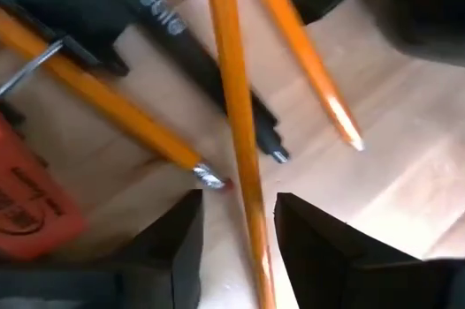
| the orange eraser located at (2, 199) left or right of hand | left |
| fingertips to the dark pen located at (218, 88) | 4.3 centimeters |
